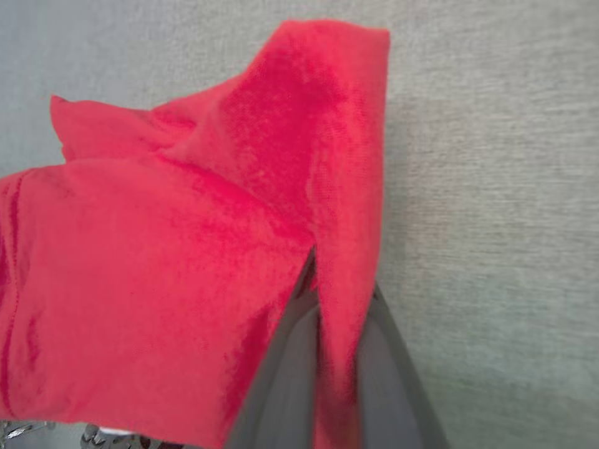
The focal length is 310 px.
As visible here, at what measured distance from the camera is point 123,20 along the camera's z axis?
0.208 meters

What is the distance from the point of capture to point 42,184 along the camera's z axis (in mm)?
199

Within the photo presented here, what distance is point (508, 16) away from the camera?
3.82 inches

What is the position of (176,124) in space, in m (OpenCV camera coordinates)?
(-0.060, -0.049, 0.155)

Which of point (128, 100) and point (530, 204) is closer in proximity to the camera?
point (530, 204)

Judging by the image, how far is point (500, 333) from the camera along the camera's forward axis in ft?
0.315

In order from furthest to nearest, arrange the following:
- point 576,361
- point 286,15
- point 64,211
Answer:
point 64,211
point 286,15
point 576,361

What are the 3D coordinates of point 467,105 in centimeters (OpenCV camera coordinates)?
(5.9, -4.2, 10.2)

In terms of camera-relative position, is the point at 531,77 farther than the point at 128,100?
No

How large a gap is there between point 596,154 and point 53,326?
27.6 centimetres

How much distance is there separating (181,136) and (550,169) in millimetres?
150

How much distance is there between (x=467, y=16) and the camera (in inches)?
4.08

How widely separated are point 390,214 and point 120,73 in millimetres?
196

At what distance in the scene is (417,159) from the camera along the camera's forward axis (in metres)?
0.110

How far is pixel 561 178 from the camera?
8.8 centimetres

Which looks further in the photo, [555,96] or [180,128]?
[180,128]

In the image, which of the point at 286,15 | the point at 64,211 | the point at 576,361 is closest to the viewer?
the point at 576,361

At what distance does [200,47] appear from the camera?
0.167 meters

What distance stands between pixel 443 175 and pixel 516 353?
6.4cm

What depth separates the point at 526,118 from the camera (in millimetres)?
93

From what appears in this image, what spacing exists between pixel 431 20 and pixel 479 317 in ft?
0.360

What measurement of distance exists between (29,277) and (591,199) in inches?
11.77

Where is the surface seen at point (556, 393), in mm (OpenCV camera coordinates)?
(81, 54, 88)
